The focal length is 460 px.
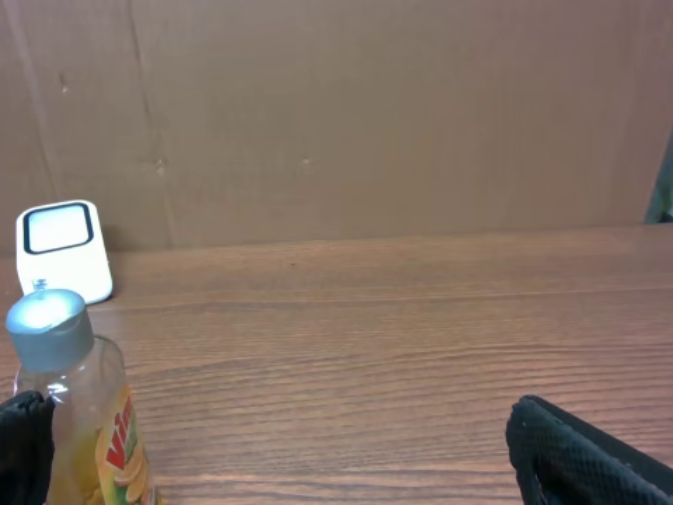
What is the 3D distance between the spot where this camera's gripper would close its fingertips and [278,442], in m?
0.25

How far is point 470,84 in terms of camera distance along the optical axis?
0.57 meters

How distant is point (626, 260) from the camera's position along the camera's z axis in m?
0.57

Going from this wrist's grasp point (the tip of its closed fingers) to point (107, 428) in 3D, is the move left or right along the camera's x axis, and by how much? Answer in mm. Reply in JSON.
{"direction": "left", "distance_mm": 94}

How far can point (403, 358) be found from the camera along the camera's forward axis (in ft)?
1.33

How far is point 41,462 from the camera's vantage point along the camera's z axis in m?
0.09

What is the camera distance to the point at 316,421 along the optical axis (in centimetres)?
33.7

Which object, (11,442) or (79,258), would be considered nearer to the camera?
(11,442)

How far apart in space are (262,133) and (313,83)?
0.286 feet

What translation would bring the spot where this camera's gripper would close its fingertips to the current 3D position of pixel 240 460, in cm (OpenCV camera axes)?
(-5.6, 10.7, 21.0)

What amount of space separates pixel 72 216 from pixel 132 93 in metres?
0.17

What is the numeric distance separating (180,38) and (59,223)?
0.26 m

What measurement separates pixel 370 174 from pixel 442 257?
0.460 ft

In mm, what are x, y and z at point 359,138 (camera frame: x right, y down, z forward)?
(28, -145, 582)

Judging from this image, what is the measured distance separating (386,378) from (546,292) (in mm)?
228

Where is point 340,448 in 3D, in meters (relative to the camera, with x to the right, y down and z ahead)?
(0.002, 0.135, 0.316)

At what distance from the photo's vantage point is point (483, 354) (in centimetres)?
41.0

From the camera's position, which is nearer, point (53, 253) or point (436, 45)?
point (53, 253)

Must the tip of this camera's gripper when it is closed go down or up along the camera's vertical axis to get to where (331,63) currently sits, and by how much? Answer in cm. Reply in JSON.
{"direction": "up", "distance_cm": 25.8}

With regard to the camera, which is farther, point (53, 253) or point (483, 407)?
point (53, 253)

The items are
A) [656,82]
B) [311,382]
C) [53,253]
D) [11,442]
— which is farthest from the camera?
[656,82]

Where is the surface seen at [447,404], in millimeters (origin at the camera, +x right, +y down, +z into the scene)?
(84, 115, 354)

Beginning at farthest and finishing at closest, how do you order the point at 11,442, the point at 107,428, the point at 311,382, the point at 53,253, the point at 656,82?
the point at 656,82
the point at 53,253
the point at 311,382
the point at 107,428
the point at 11,442

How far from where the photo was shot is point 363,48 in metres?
0.54

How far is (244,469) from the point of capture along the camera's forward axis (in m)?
0.30

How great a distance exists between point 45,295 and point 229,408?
0.20 meters

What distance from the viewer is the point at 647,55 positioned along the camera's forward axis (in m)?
0.57
